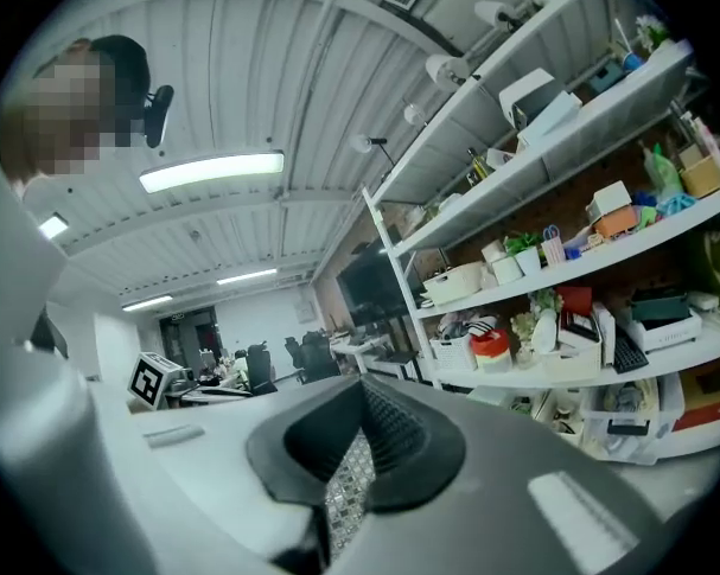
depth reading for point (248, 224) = 2.33 metres
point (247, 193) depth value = 1.78 metres
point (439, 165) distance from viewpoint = 0.98 metres
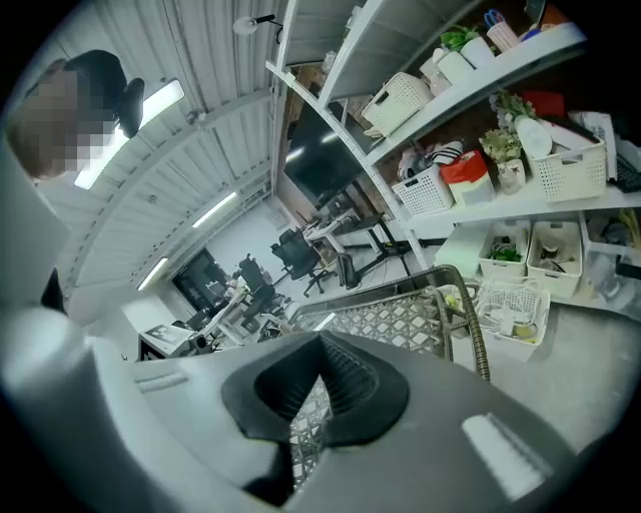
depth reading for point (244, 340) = 2.59 metres
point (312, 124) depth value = 0.96 metres
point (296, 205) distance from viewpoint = 3.96 metres
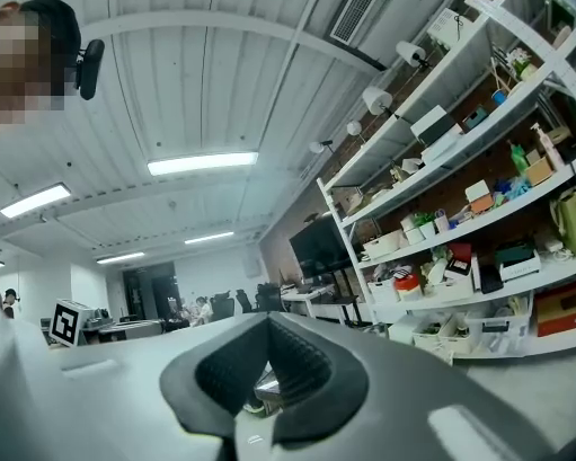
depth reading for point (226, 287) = 4.77 metres
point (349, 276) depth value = 2.52 metres
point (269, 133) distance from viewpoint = 2.02 metres
